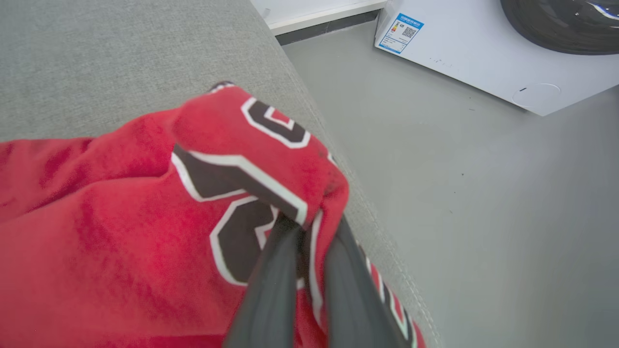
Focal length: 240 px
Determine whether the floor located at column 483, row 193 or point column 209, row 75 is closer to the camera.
point column 209, row 75
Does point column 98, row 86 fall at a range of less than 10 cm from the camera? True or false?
false
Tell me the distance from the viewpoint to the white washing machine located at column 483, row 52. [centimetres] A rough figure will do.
~68 cm
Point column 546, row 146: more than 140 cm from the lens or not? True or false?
false
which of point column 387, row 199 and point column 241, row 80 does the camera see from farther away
point column 387, row 199
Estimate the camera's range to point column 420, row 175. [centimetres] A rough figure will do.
~68 cm
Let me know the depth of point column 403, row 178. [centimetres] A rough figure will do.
~67 cm
